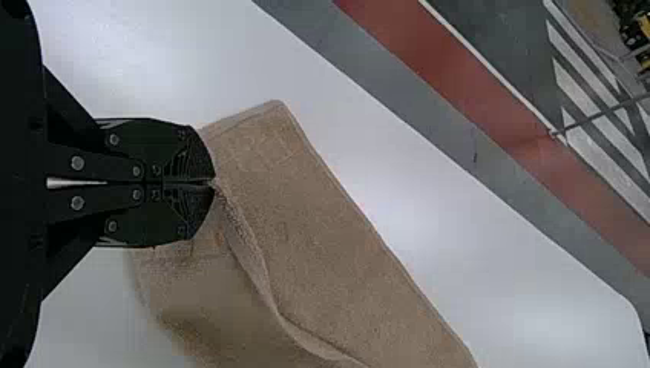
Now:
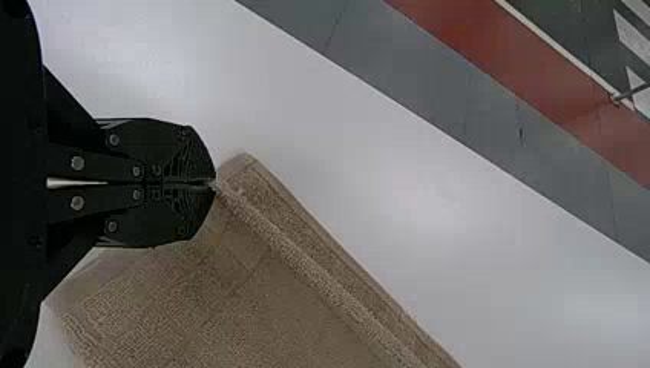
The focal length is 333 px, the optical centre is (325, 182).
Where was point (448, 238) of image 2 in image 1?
[429, 216]
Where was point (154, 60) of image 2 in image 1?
[232, 66]
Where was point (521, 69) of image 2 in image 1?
[477, 100]
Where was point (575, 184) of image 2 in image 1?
[518, 205]
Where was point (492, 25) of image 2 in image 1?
[454, 59]
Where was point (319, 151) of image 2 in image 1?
[343, 144]
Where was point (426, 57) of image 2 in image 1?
[397, 81]
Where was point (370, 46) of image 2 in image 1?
[348, 67]
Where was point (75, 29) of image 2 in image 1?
[181, 39]
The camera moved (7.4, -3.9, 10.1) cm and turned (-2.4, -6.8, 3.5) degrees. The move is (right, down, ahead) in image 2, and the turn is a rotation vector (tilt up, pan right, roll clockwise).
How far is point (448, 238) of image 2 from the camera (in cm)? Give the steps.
Match in image 1: (429, 216)
Lens distortion: small
Without the rotation = (429, 216) rotated by (2.4, 6.8, -3.5) degrees = (475, 195)
Disparity in y = 195 − 238 = -43 px
Pixels from centre = 195 − 182 = 13 px
Depth = (focal length × move down − pixels from centre × move ahead) / disparity = (333 × (-3.9) − 13 × 10.1) / (-43) = (-1298.7 − 131.3) / (-43) = -1430 / (-43) = 33.3 cm
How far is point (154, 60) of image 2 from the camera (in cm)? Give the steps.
Match in image 1: (232, 66)
Lens distortion: small
Without the rotation = (232, 66) rotated by (2.4, 6.8, -3.5) degrees = (265, 58)
Disparity in x = 265 − 154 = 111 px
Pixels from centre = 265 − 325 = -60 px
Depth = (focal length × move right − pixels from centre × move ahead) / disparity = (333 × 7.4 − (-60) × 10.1) / 111 = (2464.2 − (-606)) / 111 = 3070.2 / 111 = 27.7 cm
